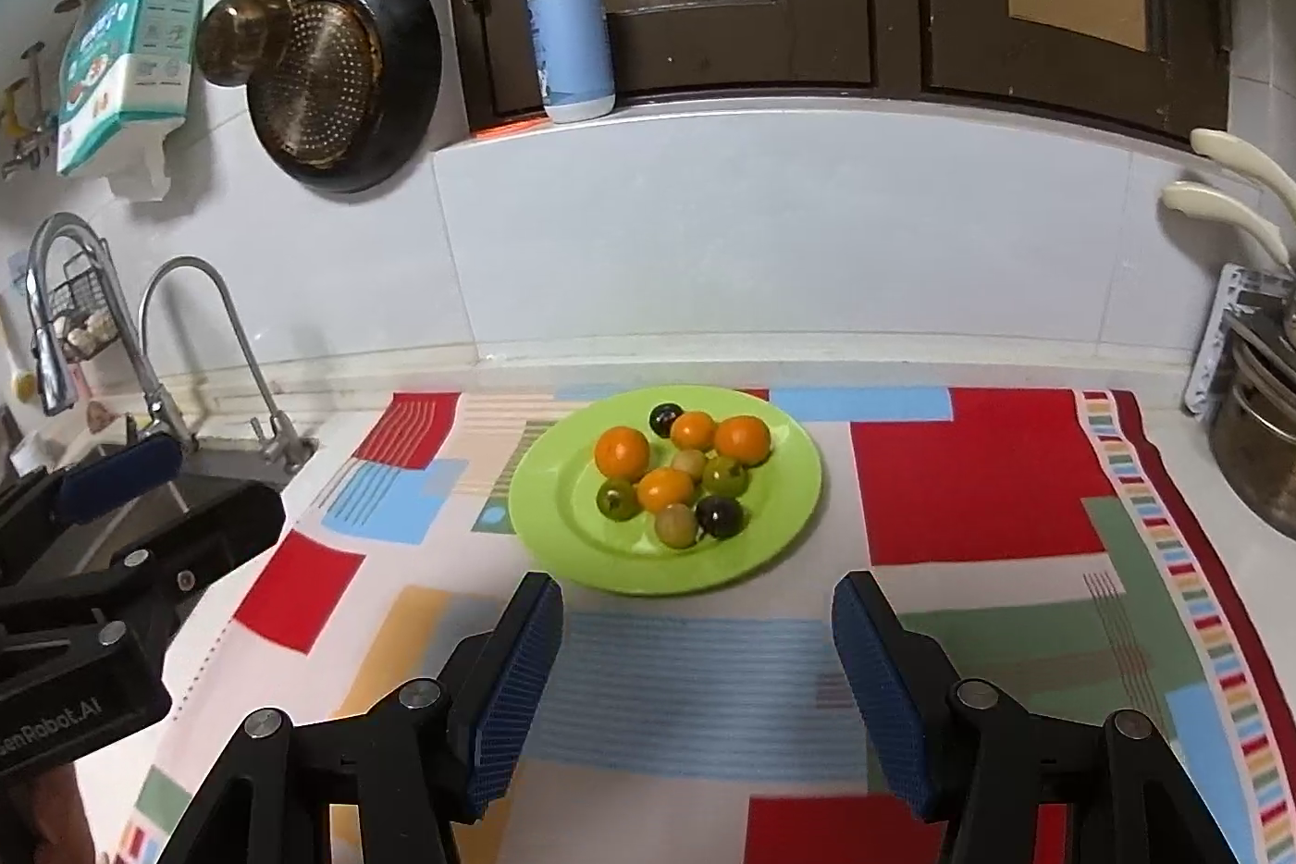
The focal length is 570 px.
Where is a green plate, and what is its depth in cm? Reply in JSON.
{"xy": [782, 523], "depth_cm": 35.2}
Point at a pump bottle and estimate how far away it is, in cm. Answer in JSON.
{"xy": [566, 34], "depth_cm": 34.7}
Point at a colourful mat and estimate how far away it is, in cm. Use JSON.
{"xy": [967, 486], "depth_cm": 38.4}
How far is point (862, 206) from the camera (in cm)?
40.1
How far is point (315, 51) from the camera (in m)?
0.305
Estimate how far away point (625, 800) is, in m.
0.227
